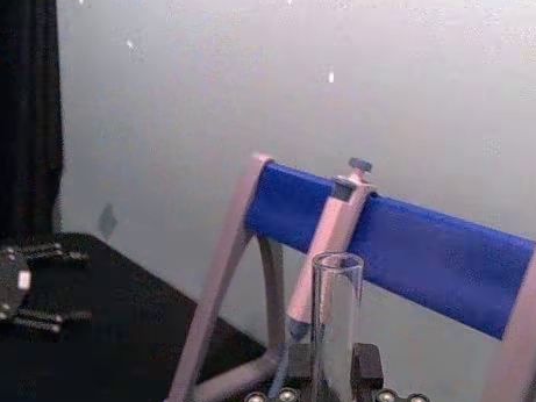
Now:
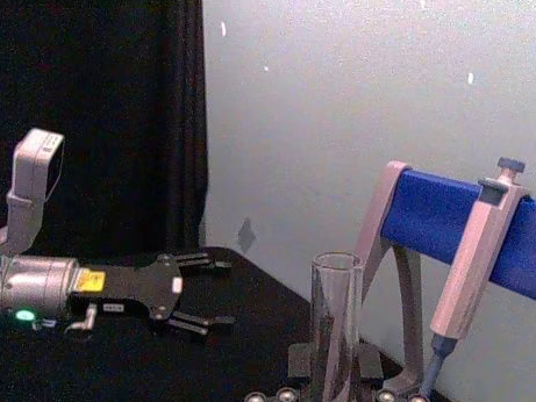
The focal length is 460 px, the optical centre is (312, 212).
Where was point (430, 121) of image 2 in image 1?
[295, 114]
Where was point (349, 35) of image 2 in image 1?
[217, 20]
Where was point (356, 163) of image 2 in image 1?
[223, 150]
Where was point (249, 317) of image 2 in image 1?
[110, 309]
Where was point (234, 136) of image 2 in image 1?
[92, 114]
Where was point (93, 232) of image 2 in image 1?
out of view
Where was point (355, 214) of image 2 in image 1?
[222, 201]
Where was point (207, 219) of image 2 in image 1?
[62, 202]
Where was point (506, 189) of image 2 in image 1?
[355, 187]
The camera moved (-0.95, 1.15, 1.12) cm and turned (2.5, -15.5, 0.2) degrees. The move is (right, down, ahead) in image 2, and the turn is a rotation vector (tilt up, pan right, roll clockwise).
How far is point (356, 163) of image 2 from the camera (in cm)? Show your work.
Match in image 1: (223, 150)
Lens distortion: small
Corrected for the turn = (223, 150) rotated by (-2.5, 15.5, -0.2) degrees = (349, 171)
Shift in y = 171 - 163 = 8 px, too small to triangulate
Depth by eye ≈ 65.0 cm
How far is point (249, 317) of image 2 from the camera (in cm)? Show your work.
Match in image 1: (110, 309)
Lens distortion: small
Corrected for the turn = (110, 309) rotated by (-2.5, 15.5, -0.2) degrees = (245, 323)
Shift in y = 323 - 317 = 6 px, too small to triangulate
Depth by eye ≈ 69.7 cm
